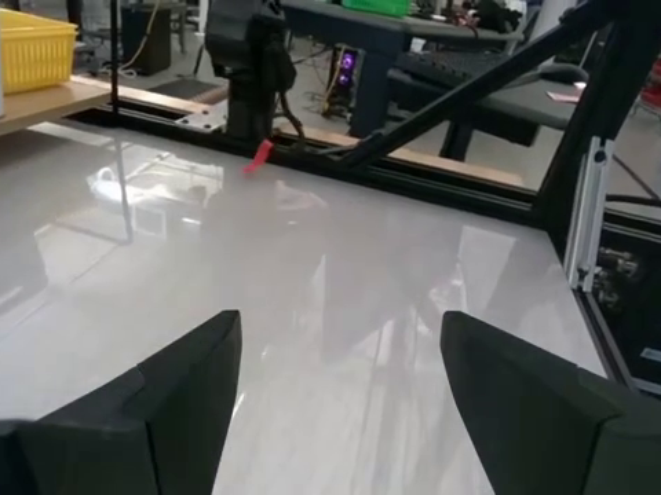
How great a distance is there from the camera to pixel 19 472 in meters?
0.034

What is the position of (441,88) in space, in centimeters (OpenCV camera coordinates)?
(21.0, -30.3, 86.6)

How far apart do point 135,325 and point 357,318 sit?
15.5cm

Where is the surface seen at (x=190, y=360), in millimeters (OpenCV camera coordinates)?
(-24, 19, 74)

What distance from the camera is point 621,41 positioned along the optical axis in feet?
1.364

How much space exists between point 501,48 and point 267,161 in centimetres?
95.9

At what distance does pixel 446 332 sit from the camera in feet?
0.344

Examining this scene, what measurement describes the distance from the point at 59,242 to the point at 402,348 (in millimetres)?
275

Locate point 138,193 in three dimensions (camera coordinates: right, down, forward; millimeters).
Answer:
(-191, -54, 430)

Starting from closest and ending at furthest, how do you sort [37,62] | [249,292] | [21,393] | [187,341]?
1. [187,341]
2. [21,393]
3. [249,292]
4. [37,62]

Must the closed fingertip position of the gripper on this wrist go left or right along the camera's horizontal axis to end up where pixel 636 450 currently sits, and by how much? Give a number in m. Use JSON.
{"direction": "right", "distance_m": 0.033}

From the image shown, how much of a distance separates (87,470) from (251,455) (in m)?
0.200

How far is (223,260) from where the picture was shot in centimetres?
36.2

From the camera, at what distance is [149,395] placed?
0.062 metres

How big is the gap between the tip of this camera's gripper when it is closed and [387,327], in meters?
0.227

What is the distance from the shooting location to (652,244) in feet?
1.574

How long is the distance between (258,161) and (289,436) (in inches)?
14.41

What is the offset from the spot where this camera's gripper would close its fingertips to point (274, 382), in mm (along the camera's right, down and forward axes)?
(-37, 62, 157)

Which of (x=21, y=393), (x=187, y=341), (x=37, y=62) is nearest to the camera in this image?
(x=187, y=341)

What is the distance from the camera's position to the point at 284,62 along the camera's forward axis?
486 millimetres

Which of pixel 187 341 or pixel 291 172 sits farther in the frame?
pixel 291 172

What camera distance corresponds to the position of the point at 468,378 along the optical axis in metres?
0.093

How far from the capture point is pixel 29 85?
1.547ft

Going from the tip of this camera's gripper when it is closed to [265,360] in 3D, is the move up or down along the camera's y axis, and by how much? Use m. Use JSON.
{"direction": "down", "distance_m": 0.052}

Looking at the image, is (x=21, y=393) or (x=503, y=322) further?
(x=503, y=322)

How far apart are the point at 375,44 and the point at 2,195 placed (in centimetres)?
75.6
